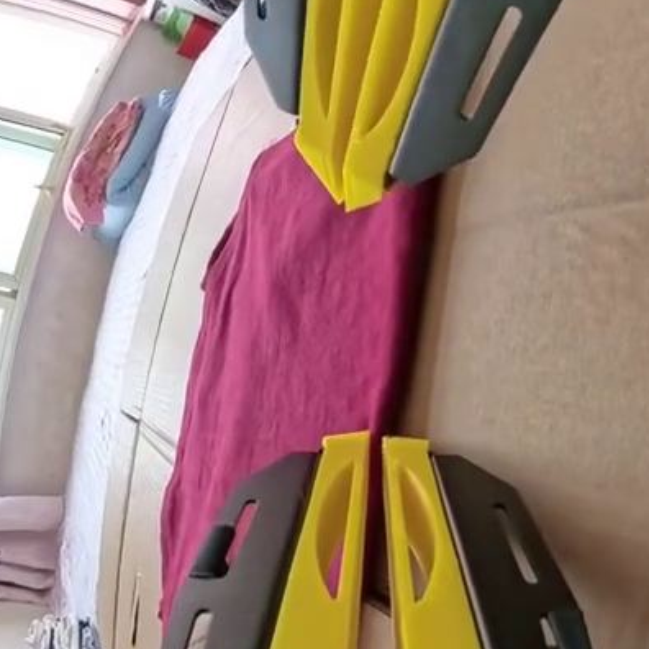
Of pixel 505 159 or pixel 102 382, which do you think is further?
pixel 102 382

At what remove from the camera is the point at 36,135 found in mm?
3407

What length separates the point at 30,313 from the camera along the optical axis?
300.2cm

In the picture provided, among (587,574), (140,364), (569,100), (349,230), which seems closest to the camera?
(587,574)

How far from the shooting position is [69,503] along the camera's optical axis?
2536 mm

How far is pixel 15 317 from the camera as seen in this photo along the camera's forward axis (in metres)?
2.958

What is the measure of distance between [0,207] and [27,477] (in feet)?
7.045

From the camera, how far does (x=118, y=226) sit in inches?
111.95

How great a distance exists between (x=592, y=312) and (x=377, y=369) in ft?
0.430

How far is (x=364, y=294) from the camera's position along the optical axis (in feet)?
1.022

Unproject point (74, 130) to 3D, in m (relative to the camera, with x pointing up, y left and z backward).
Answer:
(1.643, 1.981, -3.362)

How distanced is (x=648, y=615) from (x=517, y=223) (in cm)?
19.6

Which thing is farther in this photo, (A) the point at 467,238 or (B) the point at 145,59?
(B) the point at 145,59

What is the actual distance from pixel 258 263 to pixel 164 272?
2.526 feet

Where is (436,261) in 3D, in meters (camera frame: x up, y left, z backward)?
(0.040, -0.067, -0.278)

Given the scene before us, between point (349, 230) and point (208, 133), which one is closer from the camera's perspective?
point (349, 230)

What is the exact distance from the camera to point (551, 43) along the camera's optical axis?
0.817 feet

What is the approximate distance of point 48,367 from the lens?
9.946 feet

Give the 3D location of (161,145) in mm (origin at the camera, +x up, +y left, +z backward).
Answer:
(1086, 952, -2615)

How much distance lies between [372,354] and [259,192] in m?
0.301

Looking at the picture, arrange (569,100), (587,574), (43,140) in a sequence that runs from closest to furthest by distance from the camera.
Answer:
1. (587,574)
2. (569,100)
3. (43,140)

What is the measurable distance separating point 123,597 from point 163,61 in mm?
3999

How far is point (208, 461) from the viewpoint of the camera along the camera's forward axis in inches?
18.28
